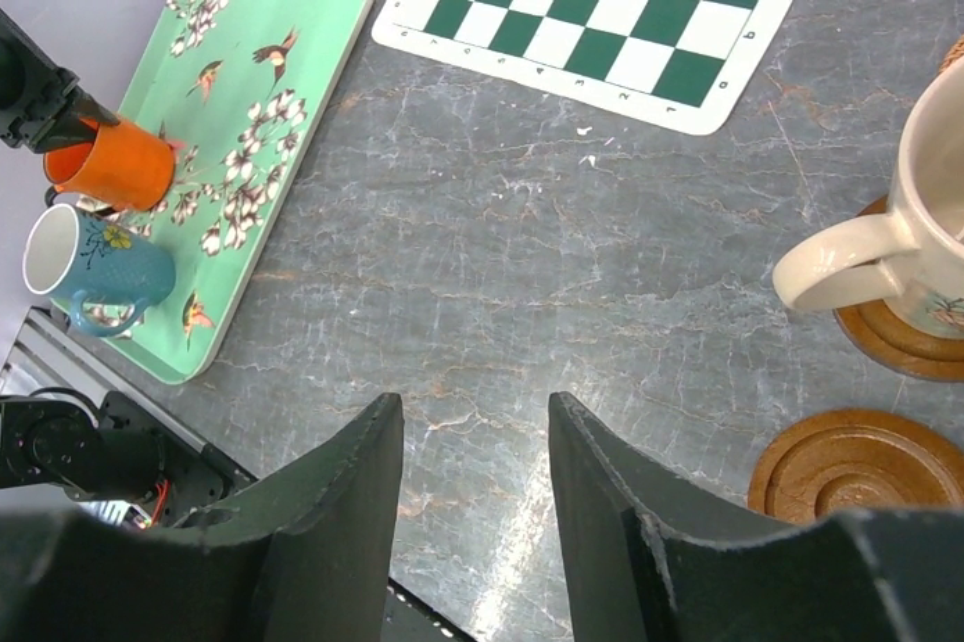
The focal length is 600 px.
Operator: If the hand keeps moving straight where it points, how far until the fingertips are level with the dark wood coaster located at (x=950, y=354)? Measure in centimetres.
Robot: 10.2
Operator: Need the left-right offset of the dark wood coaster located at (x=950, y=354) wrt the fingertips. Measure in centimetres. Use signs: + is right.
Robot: 24.0
